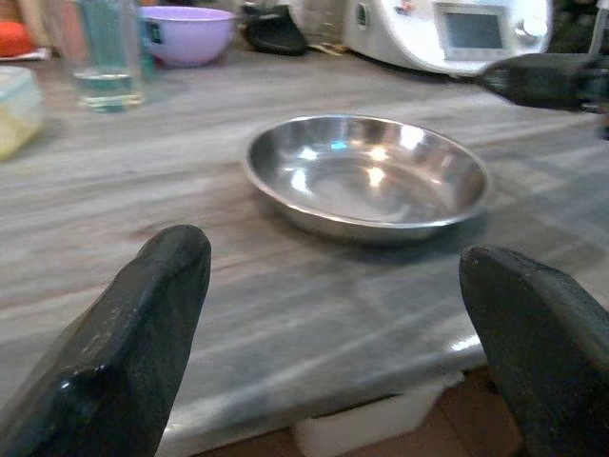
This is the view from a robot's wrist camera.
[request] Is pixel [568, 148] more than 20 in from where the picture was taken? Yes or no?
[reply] No
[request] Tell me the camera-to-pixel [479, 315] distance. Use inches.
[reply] 3.6 in
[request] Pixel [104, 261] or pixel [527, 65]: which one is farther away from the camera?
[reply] Pixel [527, 65]
